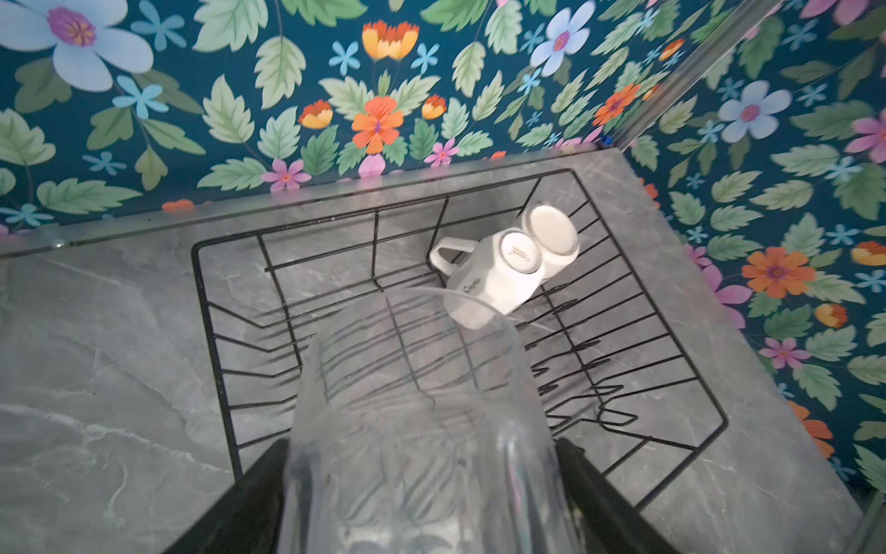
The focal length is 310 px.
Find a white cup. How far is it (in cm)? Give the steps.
Position in the image: (546, 224)
Edge pixels: (538, 203), (563, 267)
Size in pixels = sqrt((563 - 538)^2 + (267 - 203)^2) = 69 px
Actual size ≈ 8.1 cm
Depth = focal length * actual size / size in pixels = 310 * 8.1 / 69 = 36.4 cm
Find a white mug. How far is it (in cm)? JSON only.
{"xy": [499, 273], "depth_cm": 29.8}
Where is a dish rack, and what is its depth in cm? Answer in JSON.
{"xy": [629, 400], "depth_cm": 44.9}
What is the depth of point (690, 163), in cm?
59.9
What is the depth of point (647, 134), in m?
0.653
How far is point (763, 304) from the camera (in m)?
0.553
